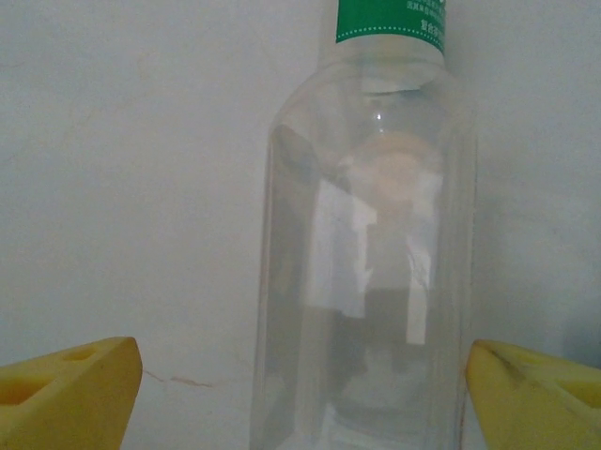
| gap fingertips the green label seen at (391, 17) | 9.7 cm |
